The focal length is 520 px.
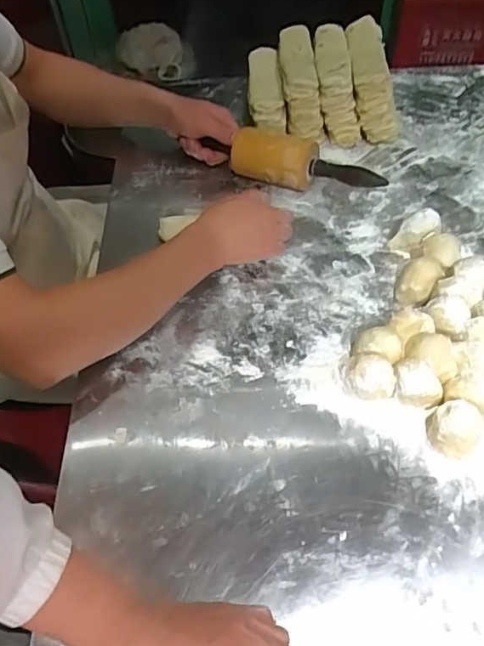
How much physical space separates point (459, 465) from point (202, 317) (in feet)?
1.161

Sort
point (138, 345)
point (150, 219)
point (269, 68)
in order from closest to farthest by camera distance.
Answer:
point (138, 345) → point (150, 219) → point (269, 68)

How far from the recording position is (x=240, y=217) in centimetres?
65.7

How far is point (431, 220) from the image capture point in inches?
27.37

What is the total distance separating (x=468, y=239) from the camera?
29.07 inches

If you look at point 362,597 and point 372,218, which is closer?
point 362,597

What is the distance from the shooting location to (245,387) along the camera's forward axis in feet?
2.008

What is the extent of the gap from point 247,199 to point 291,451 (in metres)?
0.327

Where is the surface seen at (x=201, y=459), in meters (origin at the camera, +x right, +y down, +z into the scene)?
(-0.045, 0.152, 0.563)

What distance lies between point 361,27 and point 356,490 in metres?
0.762

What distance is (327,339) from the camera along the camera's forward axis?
0.649 m

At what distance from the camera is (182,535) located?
516 millimetres

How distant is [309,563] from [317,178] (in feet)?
1.798

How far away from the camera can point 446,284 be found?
63.5 cm

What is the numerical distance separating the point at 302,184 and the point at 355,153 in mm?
149

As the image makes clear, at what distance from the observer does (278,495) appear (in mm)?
534

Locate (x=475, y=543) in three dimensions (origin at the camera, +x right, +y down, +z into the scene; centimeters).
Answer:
(23.4, 22.2, 50.0)

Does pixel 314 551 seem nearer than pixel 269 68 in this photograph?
Yes

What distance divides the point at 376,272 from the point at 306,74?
1.114ft

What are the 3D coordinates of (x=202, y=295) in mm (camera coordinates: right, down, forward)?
(-52, -36, 698)

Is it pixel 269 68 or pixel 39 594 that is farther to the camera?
pixel 269 68

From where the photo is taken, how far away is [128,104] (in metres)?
0.854

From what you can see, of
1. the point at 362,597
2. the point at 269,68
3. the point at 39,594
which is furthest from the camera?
the point at 269,68
